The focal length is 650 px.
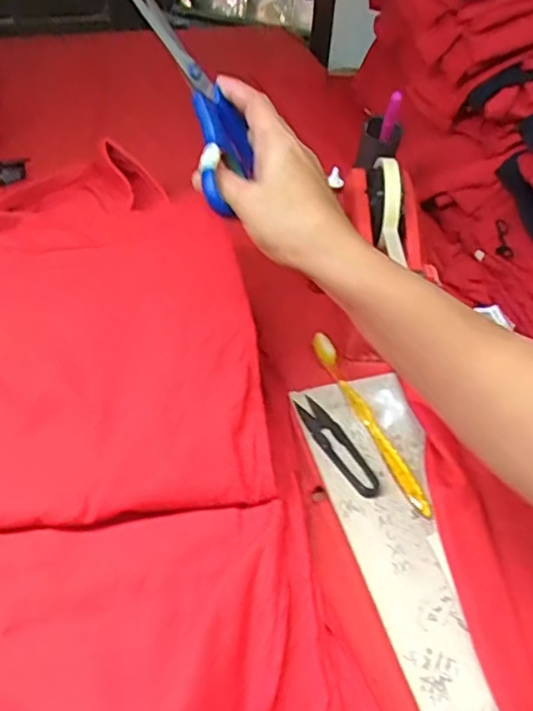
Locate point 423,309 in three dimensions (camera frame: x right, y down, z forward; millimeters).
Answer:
(88, -26, 362)

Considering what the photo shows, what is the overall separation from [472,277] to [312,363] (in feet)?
0.65

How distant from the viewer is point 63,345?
0.50 meters

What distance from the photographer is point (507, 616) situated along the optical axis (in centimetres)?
41.4

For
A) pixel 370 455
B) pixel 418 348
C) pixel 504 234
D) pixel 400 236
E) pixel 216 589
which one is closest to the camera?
pixel 418 348

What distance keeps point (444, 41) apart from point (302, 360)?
0.35m

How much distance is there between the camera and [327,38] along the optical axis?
1.10 m

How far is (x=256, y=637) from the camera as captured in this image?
0.40 m

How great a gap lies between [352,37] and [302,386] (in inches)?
29.06

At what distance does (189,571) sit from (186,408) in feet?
0.37

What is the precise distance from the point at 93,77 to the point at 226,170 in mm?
635

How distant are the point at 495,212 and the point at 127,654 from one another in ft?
1.71

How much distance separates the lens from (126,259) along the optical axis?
20.99 inches

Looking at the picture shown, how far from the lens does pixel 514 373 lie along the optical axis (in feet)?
1.16

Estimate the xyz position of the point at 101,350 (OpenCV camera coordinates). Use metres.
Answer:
(-0.126, -0.004, 0.493)

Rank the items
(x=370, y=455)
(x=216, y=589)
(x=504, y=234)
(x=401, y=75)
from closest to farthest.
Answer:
1. (x=216, y=589)
2. (x=370, y=455)
3. (x=504, y=234)
4. (x=401, y=75)

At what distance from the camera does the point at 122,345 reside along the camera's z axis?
0.50 metres

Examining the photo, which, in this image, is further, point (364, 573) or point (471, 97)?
point (471, 97)

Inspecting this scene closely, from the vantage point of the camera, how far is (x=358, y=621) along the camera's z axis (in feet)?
1.37

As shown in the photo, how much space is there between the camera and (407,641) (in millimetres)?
414

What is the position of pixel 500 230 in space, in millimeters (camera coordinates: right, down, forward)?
(235, -126, 646)

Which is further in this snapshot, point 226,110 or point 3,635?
point 226,110
